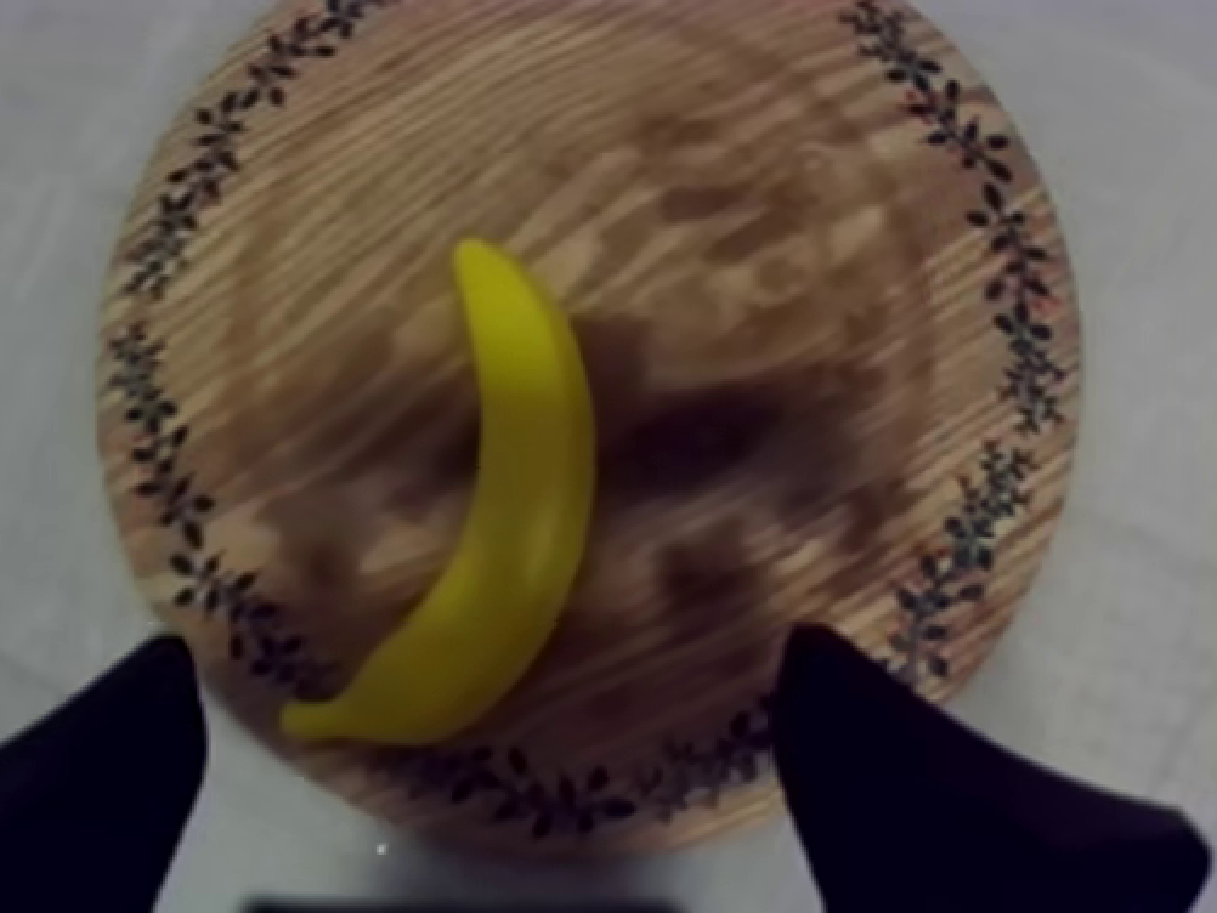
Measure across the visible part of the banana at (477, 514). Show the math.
True size ~ 12.1 cm
Endpoints: (392, 743), (555, 307)
Apparent size = sqrt((555 - 392)**2 + (743 - 307)**2) = 465 px
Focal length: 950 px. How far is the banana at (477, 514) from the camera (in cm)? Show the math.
Depth = focal length * true size / apparent size = 950 * 12.1 / 465 = 24.7 cm
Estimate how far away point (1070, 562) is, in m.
0.247
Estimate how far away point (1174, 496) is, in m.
0.245
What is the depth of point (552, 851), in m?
0.242
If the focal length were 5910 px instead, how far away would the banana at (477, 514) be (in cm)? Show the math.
Depth = focal length * true size / apparent size = 5910 * 12.1 / 465 = 153.8 cm
